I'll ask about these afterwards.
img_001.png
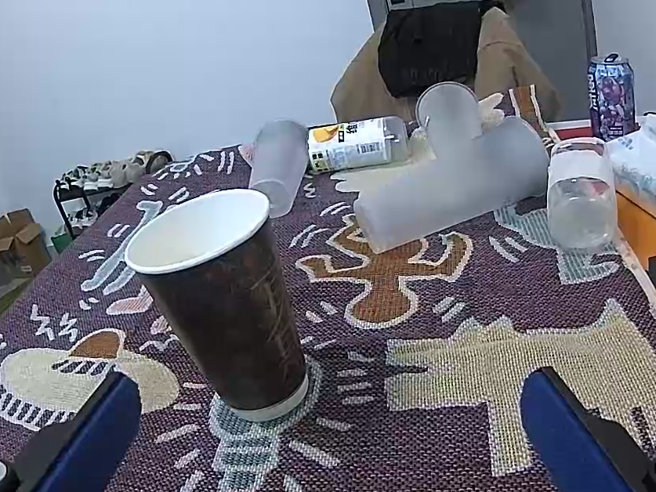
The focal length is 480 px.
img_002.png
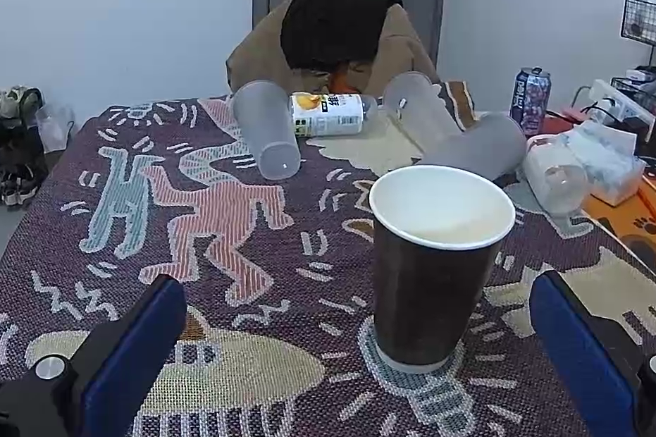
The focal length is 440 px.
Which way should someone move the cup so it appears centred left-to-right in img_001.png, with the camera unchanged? Right.
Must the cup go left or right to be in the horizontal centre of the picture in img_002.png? Left.
